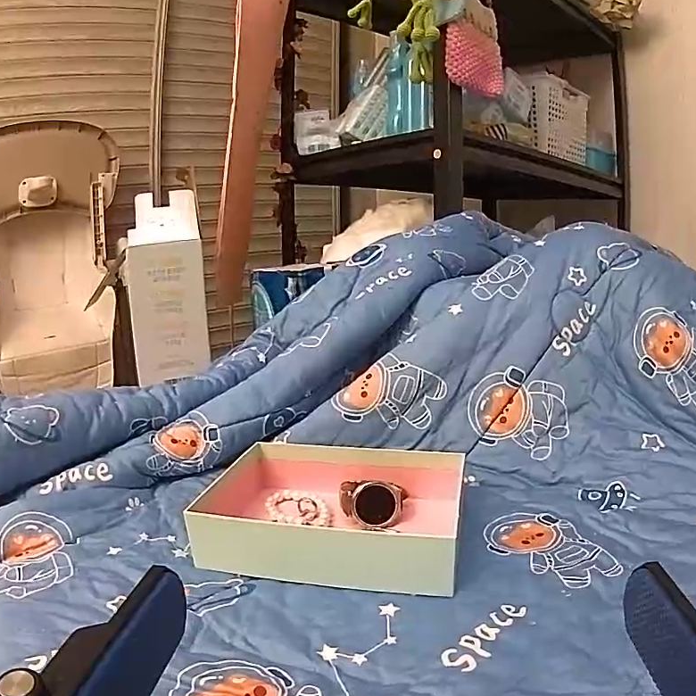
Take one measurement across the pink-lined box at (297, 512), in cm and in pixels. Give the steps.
Physical size ≈ 22.1 cm
Edge pixels: (191, 504), (458, 525)
Apparent size = √((458 - 191)² + (525 - 504)²) = 268 px
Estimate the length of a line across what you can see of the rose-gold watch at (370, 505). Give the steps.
Physical size ≈ 5.2 cm
Edge pixels: (340, 505), (402, 505)
Apparent size = 402 - 340 = 62 px
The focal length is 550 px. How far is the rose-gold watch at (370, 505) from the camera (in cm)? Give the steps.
Distance = focal length × physical size / apparent size = 550 × 5.2 / 62 = 46.1 cm
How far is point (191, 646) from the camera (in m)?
0.30
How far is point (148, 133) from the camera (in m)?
1.42
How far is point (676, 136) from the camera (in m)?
1.22
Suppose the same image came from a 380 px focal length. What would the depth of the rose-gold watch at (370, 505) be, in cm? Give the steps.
Distance = focal length × physical size / apparent size = 380 × 5.2 / 62 = 31.9 cm
